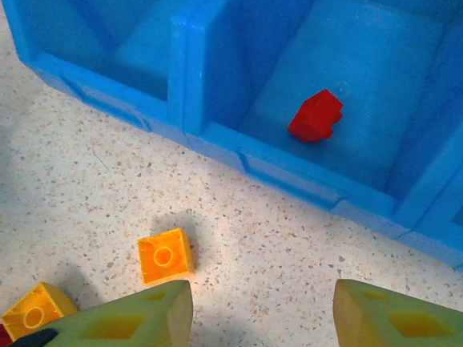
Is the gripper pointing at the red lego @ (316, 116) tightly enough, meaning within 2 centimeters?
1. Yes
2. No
2.
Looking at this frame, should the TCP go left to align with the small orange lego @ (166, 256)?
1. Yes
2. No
1.
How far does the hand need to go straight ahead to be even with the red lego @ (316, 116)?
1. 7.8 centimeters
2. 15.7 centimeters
2.
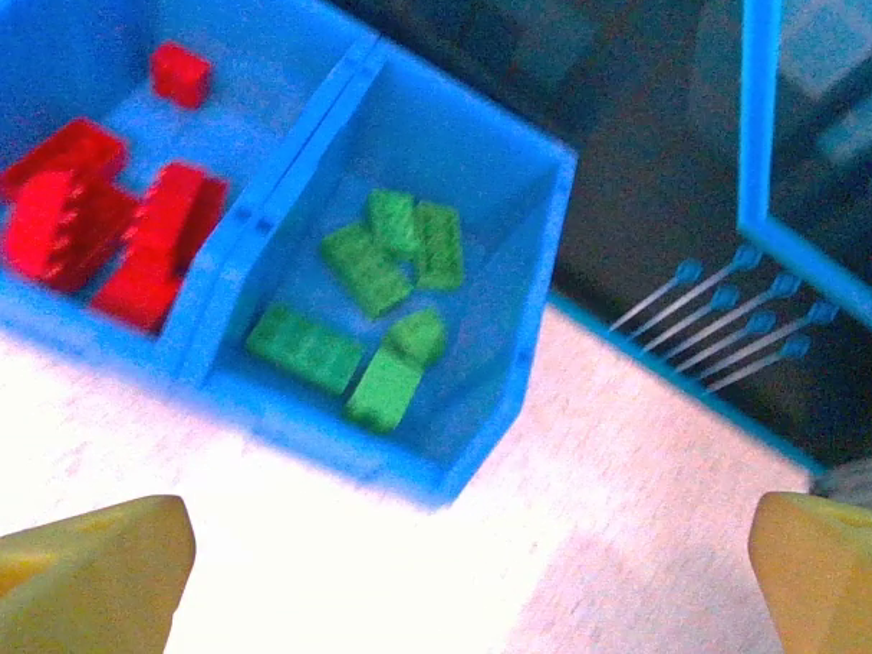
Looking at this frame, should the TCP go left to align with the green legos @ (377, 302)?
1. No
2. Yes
2.
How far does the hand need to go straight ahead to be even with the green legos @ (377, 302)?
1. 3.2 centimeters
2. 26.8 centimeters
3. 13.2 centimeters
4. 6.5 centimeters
2.
